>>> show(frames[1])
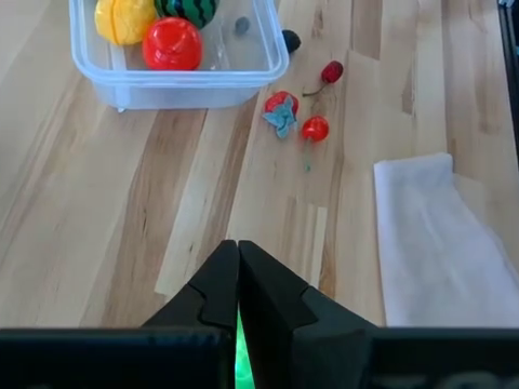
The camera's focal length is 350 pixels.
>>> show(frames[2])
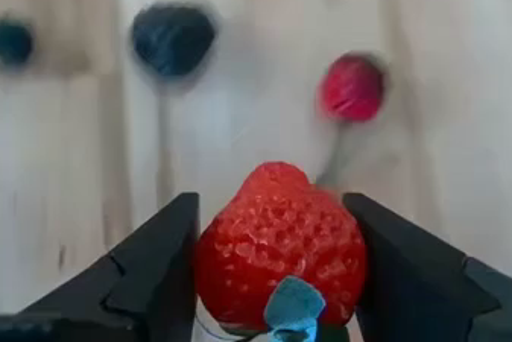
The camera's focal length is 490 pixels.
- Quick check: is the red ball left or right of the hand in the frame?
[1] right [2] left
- 1
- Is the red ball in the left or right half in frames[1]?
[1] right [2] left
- 2
